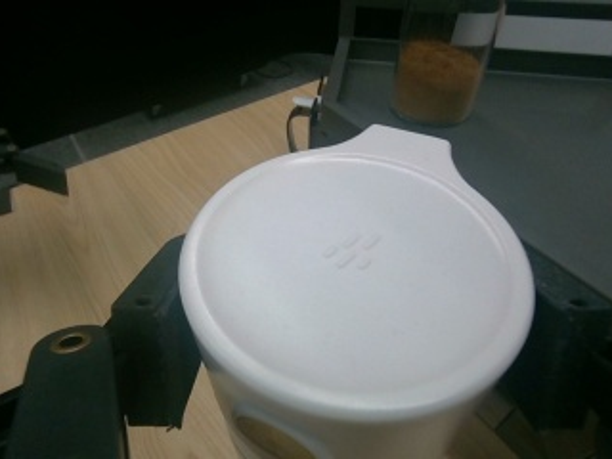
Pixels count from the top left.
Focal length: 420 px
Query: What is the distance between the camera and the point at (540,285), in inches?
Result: Approximately 3.1in.
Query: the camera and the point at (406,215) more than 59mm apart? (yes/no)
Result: Yes
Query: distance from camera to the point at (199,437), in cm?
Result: Approximately 27.0cm.
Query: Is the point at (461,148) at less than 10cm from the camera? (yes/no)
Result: No
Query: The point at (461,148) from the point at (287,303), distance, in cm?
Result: About 24.2cm.
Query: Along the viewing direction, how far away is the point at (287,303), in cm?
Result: The point at (287,303) sits about 7.2cm away.
